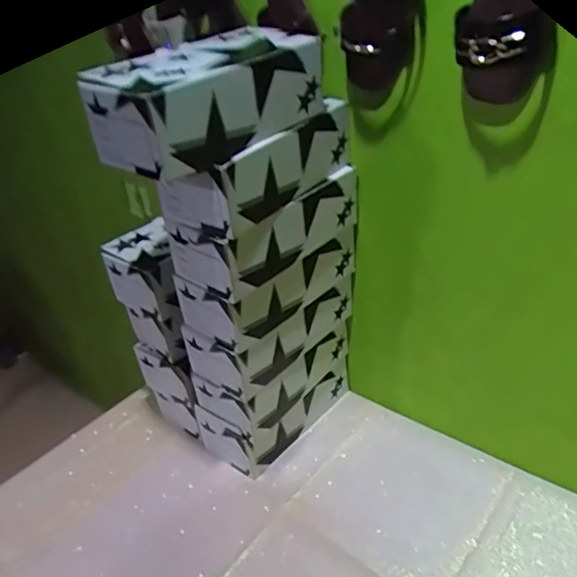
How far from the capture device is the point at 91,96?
554 millimetres

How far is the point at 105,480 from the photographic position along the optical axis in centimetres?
97.1

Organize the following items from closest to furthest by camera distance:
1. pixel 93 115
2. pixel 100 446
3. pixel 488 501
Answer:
pixel 93 115 → pixel 488 501 → pixel 100 446

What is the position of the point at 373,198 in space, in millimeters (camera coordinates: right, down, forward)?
(129, -136, 837)

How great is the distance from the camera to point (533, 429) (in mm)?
846

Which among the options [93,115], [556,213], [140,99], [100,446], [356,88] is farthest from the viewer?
[100,446]

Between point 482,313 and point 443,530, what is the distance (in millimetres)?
317

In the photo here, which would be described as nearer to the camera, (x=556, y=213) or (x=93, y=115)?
(x=93, y=115)

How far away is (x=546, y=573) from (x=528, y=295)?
365 mm

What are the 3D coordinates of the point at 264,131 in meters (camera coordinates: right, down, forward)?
(-0.029, -0.185, 0.650)

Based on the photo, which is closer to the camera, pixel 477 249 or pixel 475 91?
pixel 475 91

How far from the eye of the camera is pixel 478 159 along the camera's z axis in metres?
0.683

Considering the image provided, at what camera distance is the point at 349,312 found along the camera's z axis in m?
0.969

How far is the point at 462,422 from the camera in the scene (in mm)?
921

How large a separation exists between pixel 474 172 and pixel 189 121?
0.364 meters

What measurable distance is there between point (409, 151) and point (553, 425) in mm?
457

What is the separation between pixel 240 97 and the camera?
1.980 ft

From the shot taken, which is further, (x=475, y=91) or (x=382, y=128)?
(x=382, y=128)

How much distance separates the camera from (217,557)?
825 millimetres

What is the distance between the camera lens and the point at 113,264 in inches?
33.59

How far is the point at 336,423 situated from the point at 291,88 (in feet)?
1.979

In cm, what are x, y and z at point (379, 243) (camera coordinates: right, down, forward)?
(14.4, -7.2, 87.1)

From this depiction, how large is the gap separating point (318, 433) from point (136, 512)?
33.7 centimetres
